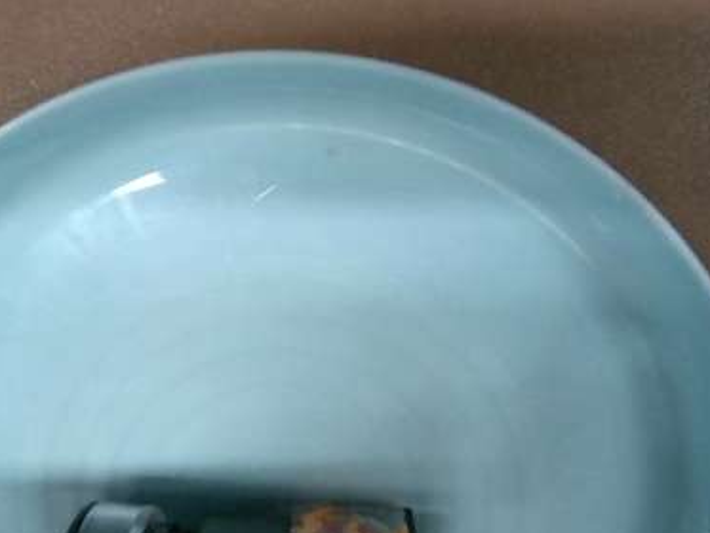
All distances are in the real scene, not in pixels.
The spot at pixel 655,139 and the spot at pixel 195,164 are 87 mm apart.
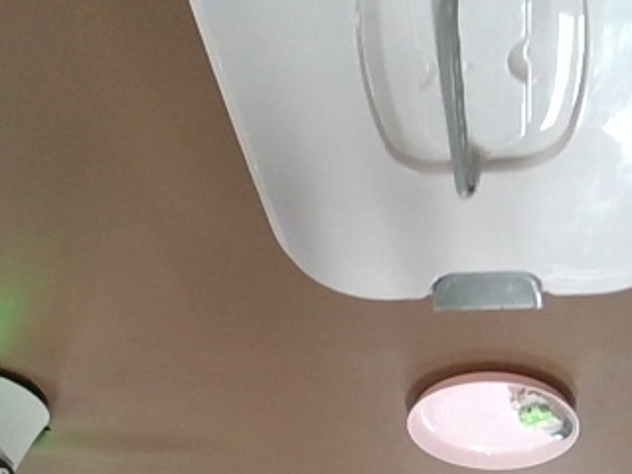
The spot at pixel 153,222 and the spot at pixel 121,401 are 334 mm apart.
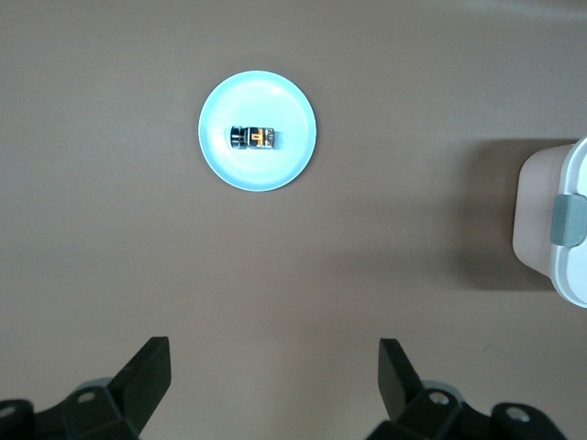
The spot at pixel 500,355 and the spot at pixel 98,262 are 730 mm apart.
